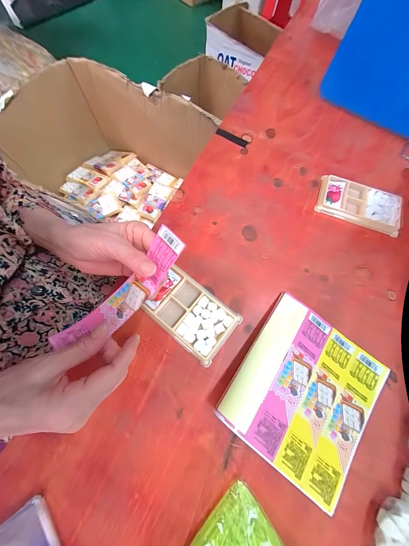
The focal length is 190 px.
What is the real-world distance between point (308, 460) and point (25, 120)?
3.242 ft

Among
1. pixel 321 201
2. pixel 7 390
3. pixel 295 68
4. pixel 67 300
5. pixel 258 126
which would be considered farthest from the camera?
pixel 295 68

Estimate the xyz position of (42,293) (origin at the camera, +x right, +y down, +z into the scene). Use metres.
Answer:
(-0.212, 0.028, 0.249)

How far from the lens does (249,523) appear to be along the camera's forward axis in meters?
0.185

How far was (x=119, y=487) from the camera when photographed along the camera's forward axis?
0.202 m

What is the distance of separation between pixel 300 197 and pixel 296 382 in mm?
291

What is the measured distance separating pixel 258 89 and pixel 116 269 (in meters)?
0.519

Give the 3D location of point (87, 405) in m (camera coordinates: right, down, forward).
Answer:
(-0.089, 0.102, 0.144)

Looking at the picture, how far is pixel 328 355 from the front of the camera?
0.242 m

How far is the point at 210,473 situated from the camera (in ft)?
0.680

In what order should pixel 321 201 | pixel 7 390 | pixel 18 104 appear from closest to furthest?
pixel 7 390 → pixel 321 201 → pixel 18 104

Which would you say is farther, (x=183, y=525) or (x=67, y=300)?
(x=67, y=300)

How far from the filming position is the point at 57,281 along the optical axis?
0.269 m

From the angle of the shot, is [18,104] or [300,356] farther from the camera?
[18,104]

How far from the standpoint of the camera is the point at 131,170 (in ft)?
2.245

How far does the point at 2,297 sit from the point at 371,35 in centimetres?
72.8

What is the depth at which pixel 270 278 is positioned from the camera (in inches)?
11.12

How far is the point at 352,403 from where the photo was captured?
22.8 centimetres

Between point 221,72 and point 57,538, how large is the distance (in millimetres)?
1753

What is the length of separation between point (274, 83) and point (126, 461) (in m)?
0.737

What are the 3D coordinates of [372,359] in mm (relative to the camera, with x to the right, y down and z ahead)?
(225, 116, 245)

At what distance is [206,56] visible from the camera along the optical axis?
1087mm

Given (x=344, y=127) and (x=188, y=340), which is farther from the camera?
(x=344, y=127)
